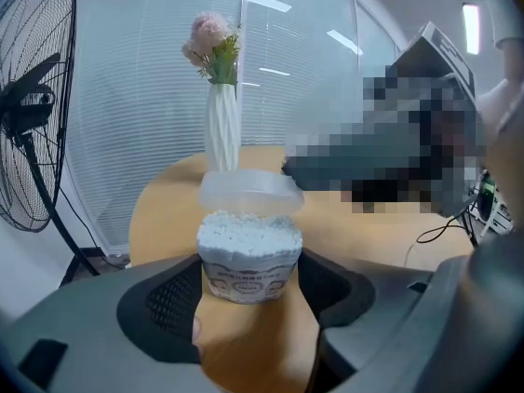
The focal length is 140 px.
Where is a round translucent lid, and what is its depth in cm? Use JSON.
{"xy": [249, 194], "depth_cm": 8.3}
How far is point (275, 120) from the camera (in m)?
0.855
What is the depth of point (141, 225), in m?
0.175
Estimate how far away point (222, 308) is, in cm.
9.6
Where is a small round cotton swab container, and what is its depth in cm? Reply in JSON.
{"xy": [249, 259], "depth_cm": 7.4}
